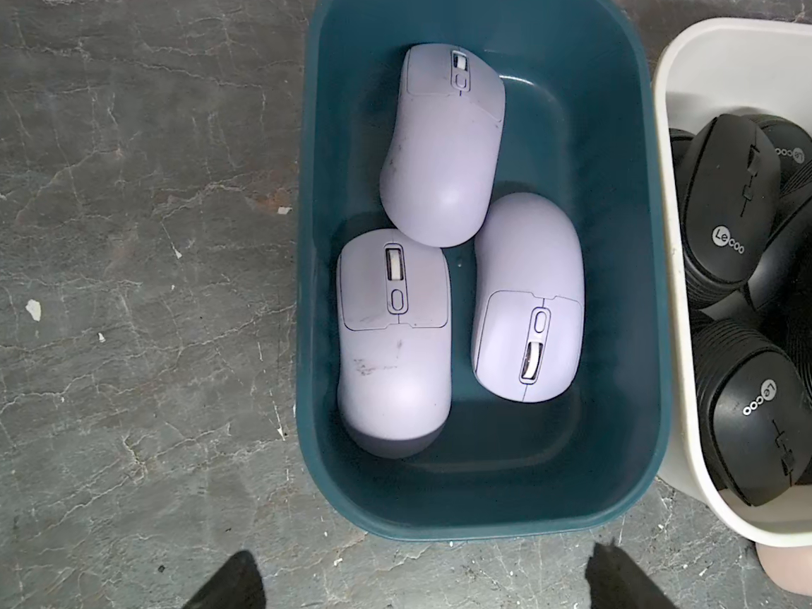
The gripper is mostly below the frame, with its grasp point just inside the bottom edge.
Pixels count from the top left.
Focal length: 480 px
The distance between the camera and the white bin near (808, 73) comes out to 27.6 centimeters.
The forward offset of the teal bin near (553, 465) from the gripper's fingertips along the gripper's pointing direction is 13.2 centimeters.
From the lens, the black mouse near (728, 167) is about 24.3 centimeters away.
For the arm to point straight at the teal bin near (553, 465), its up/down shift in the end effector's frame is 9.5 centimeters down.
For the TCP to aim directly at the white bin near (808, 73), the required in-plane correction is 22.2 centimeters right and 8.1 centimeters up.
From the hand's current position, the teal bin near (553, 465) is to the right.
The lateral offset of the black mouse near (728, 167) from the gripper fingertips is 15.4 centimeters right.
